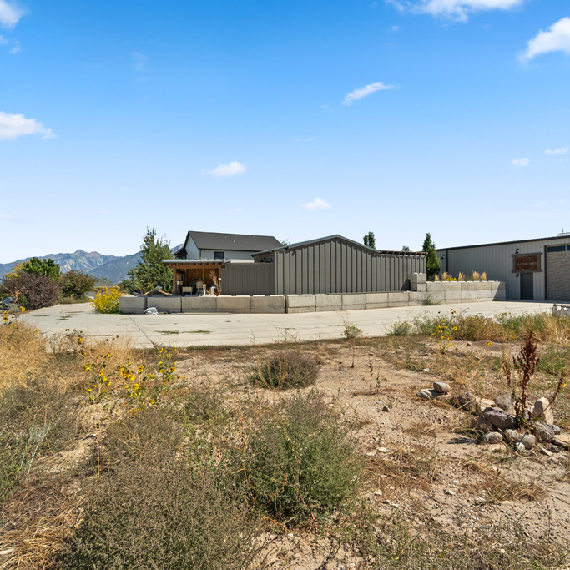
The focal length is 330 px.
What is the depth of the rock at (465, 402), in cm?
362.0
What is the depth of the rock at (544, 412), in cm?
348.8
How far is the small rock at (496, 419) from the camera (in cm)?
314.0
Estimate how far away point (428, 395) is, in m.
4.314
